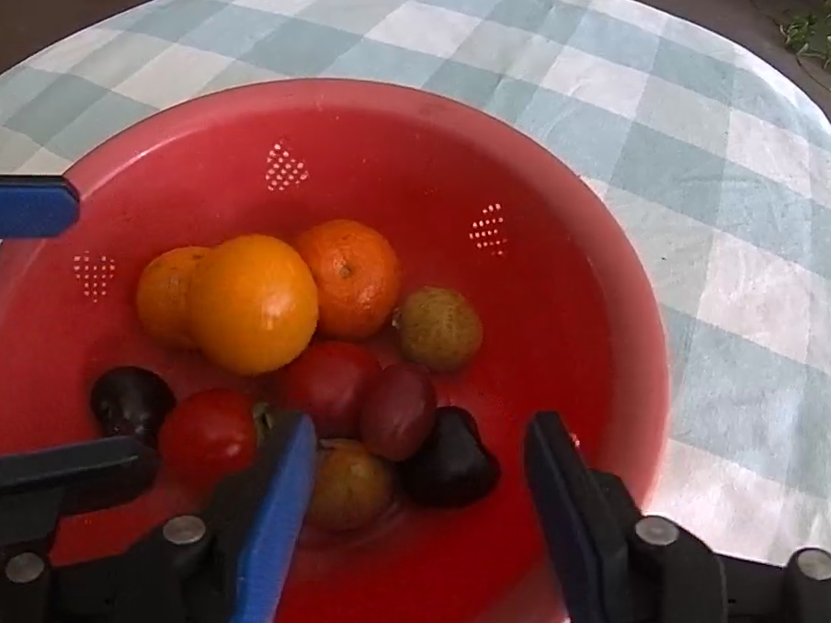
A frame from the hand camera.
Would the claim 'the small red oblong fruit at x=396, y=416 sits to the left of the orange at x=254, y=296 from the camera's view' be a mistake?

yes

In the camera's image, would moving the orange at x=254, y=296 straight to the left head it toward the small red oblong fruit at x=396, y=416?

no

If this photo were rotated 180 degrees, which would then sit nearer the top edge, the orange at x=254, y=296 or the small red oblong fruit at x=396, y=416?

the small red oblong fruit

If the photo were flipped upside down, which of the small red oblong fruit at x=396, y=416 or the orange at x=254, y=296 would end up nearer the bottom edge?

the orange

